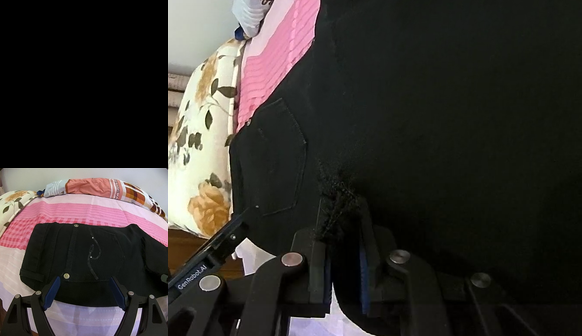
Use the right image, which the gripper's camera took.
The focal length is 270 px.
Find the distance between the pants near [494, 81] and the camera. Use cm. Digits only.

9.4

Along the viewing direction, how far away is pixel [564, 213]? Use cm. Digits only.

7.3

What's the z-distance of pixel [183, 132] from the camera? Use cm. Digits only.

69.8

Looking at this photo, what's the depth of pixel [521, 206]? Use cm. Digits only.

8.7

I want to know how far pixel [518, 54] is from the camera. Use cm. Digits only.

8.4

